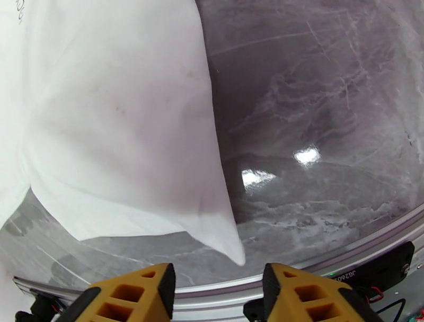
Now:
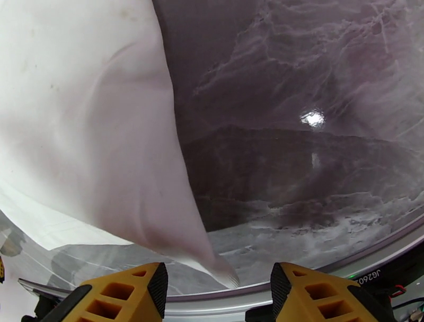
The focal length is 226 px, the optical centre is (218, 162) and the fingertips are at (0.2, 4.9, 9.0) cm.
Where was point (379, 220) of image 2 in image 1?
[347, 223]
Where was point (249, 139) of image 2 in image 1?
[259, 161]
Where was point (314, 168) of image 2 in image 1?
[298, 181]
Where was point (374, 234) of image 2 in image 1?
[345, 235]
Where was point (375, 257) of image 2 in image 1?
[352, 259]
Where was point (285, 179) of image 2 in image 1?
[279, 188]
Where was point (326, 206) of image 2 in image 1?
[306, 209]
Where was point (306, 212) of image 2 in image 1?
[292, 212]
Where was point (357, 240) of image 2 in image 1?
[331, 239]
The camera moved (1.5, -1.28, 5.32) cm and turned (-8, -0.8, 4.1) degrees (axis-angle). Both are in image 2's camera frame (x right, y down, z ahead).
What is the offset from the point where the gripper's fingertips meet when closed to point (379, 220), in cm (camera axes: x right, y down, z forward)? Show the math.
Match in image 1: (347, 223)
Lens distortion: small
With the camera's turn undone = (347, 223) rotated by (8, 0.8, -4.1) degrees = (351, 181)
Disparity in y = 181 - 220 = -39 px
Pixels from centre = 181 - 162 = 19 px
Depth = (focal length * move down - pixels from centre * move ahead) / disparity = (226 * (-1.28) - 19 * 5.32) / (-39) = (-289.28 - 101.08) / (-39) = -390.36 / (-39) = 10.0 cm
Right of the camera ≈ 9.3 cm
Down from the camera ≈ 3.4 cm
From the fingertips = (right, down, depth) - fingertips = (9.3, 3.4, 10.0) - (0.2, 4.9, 9.0) = (9.1, -1.5, 1.0) cm
If I closed now, would that point be between the fingertips? no
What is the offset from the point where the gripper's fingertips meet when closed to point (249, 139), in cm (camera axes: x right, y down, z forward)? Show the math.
Match in image 1: (259, 161)
Lens distortion: small, but there's too little parallax to triangulate reliably
Depth by eye ≈ 8.2 cm
Right of the camera = (x - centre x) * depth / focal length = (249 - 218) * 8.2 / 226 = 1.1 cm
Down from the camera = (y - centre y) * depth / focal length = (139 - 162) * 8.2 / 226 = -0.8 cm
From the fingertips = (right, down, depth) - fingertips = (1.1, -0.8, 8.2) - (0.2, 4.9, 9.0) = (0.9, -5.7, -0.8) cm
If I closed now, would that point be between the fingertips? no
